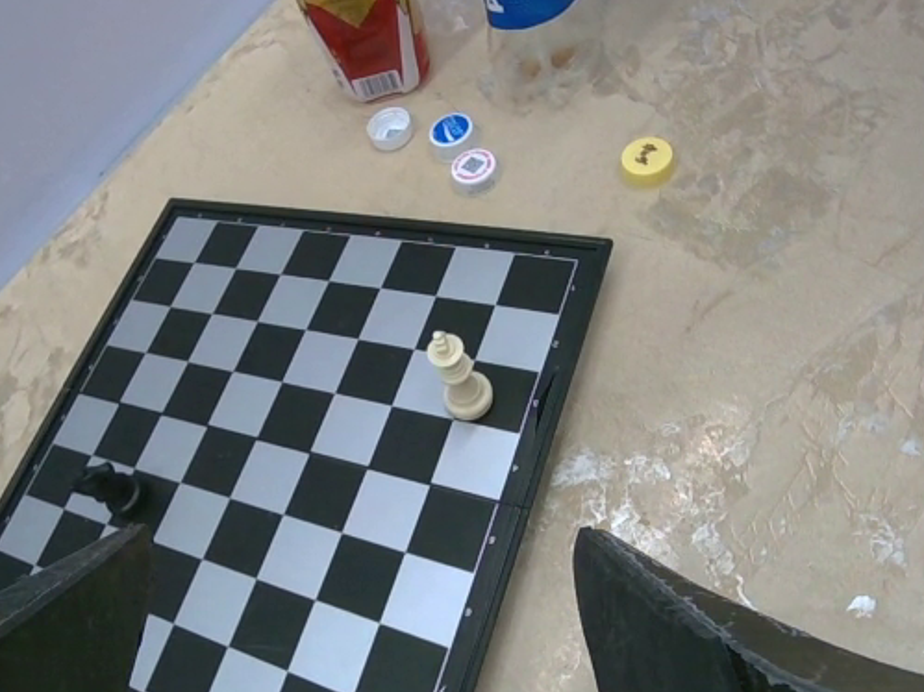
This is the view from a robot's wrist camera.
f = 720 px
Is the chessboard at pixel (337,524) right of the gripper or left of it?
left
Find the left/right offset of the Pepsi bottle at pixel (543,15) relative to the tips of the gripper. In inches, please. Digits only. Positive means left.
-4
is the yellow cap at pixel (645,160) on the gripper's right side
Yes.
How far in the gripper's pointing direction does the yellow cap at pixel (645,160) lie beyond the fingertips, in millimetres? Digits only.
313
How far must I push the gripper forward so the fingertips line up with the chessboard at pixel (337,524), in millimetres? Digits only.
125
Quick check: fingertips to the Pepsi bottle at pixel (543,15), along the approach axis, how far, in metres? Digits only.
0.37
